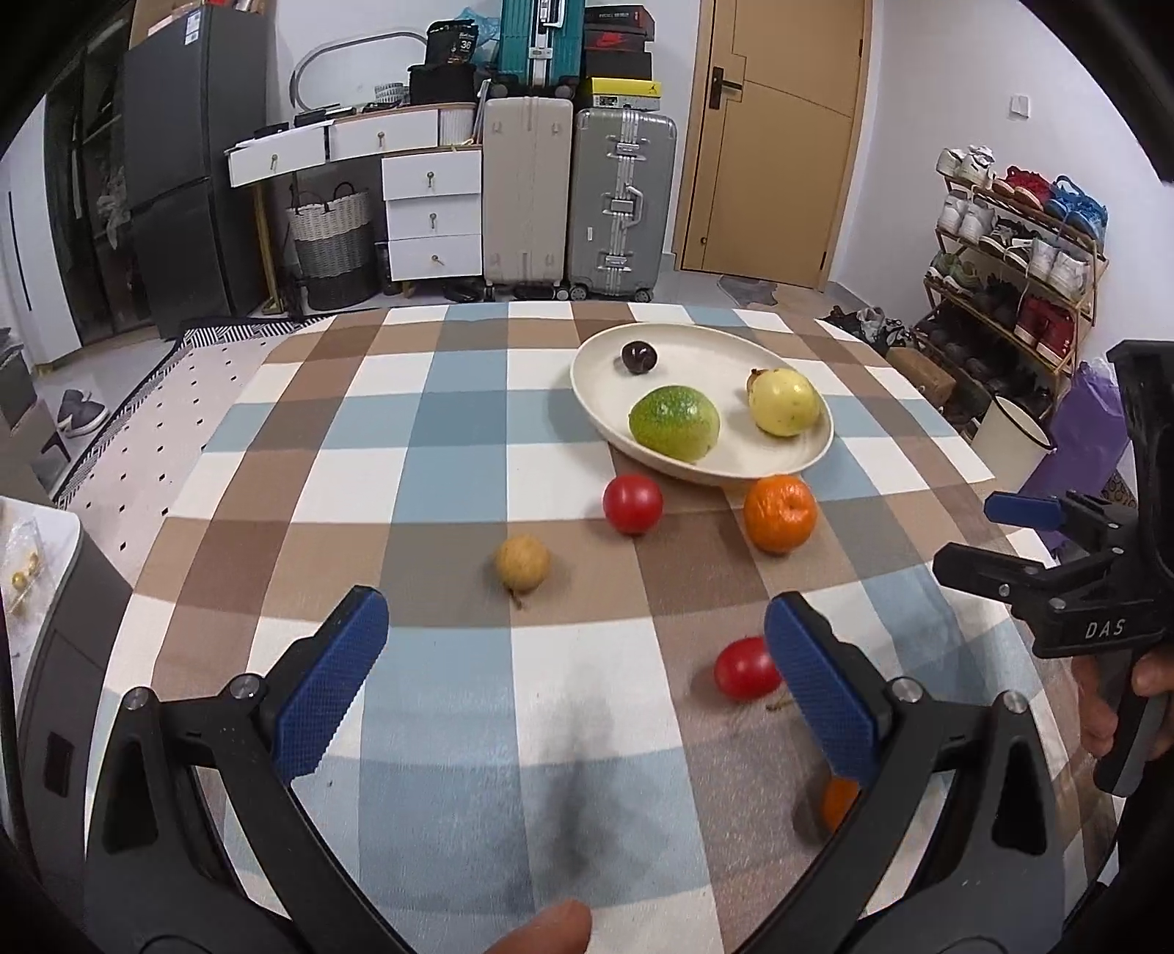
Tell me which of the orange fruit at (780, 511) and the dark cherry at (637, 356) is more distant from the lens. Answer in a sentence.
Between the orange fruit at (780, 511) and the dark cherry at (637, 356), the one lying at greater depth is the dark cherry.

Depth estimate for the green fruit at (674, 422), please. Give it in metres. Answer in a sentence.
The green fruit at (674, 422) appears at a camera distance of 0.248 m.

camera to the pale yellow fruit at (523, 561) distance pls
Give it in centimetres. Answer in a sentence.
Looking through the camera, the pale yellow fruit at (523, 561) is about 19.5 cm away.

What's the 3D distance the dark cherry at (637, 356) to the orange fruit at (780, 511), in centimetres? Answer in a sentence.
Taking depth into account, the dark cherry at (637, 356) and the orange fruit at (780, 511) are 17.8 cm apart.

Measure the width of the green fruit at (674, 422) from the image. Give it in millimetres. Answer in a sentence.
The true width of the green fruit at (674, 422) is 51 mm.

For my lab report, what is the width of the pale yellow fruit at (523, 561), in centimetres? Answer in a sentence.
The span of the pale yellow fruit at (523, 561) from edge to edge is 2.4 cm.

